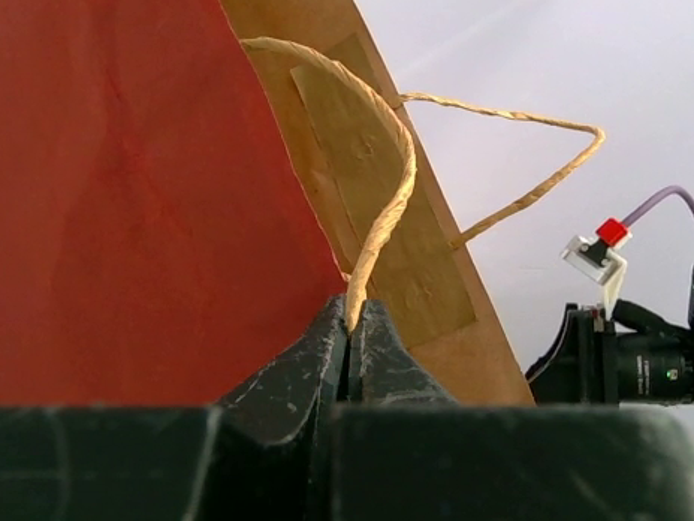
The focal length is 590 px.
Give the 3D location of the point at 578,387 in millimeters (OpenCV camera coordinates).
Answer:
(178, 97, 444)

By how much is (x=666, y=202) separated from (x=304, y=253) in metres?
0.71

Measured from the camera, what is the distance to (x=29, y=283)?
0.717 feet

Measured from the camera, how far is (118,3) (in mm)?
182

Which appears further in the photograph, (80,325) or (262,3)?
(262,3)

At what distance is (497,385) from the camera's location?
27.2 centimetres

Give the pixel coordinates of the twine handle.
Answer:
(407, 165)

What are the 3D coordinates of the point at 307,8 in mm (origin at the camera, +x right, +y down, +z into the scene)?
(-20, -126, 291)

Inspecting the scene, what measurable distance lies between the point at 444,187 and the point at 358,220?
1.981ft

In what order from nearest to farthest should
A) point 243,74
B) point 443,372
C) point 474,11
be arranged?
point 243,74, point 443,372, point 474,11

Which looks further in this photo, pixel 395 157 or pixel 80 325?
pixel 395 157

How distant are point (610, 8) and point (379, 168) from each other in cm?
63.4

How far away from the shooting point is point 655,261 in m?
0.75

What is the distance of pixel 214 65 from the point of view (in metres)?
0.17

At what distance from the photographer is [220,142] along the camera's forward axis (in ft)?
0.57

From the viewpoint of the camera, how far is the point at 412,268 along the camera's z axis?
0.28 metres

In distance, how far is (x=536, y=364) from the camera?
465mm
